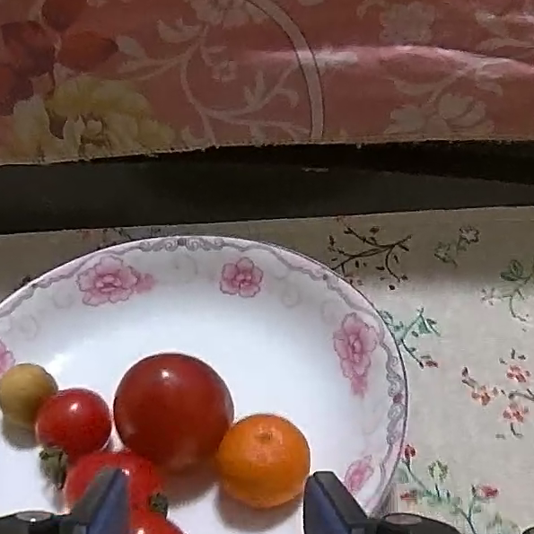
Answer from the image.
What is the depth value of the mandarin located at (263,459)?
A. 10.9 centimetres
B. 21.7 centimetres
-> B
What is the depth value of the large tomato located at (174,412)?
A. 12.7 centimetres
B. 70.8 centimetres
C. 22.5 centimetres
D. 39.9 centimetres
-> C
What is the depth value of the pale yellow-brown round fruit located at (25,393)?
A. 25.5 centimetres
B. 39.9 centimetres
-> A
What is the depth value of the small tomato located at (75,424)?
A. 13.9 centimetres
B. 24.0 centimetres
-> B
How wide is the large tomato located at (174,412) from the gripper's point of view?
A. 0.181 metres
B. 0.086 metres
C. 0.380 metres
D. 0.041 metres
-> D
